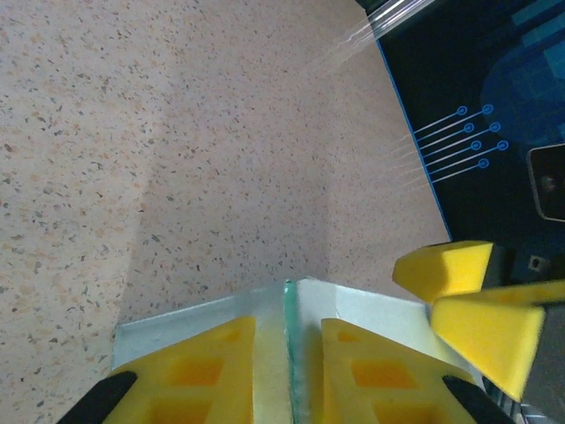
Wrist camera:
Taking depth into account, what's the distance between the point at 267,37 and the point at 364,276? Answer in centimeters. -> About 25.8 centimeters, straight-line.
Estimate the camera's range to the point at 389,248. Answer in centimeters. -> Depth: 40.5 centimeters.
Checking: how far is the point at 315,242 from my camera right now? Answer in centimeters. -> That's 29.1 centimeters.
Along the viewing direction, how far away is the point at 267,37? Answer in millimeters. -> Roughly 346 millimeters from the viewpoint.
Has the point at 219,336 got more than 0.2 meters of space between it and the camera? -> No
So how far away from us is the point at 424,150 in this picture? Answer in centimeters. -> 70.1 centimeters, roughly.
